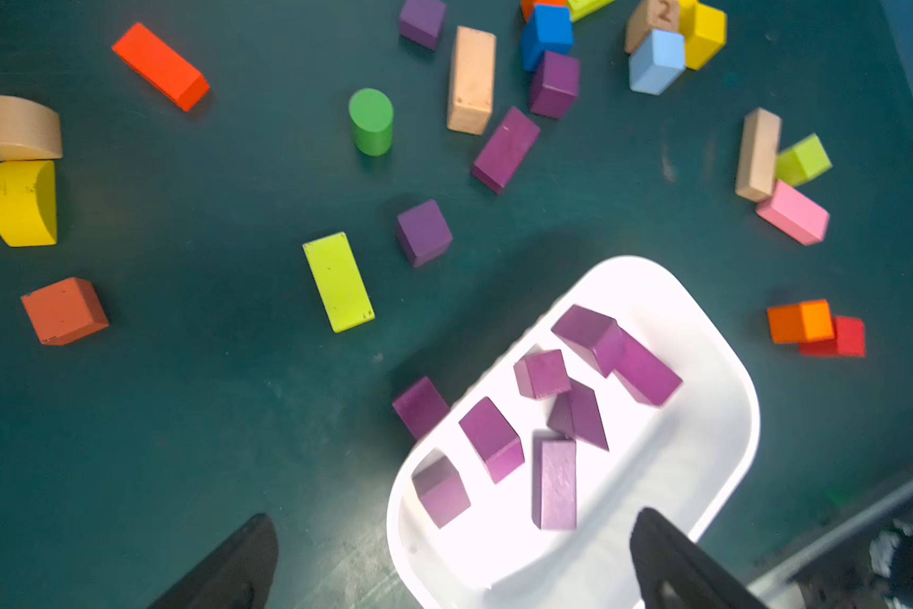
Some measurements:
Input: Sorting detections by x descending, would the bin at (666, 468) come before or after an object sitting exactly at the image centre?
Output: Before.
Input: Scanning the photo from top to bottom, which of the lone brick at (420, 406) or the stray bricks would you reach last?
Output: The lone brick.
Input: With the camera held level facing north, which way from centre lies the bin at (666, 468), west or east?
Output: East.
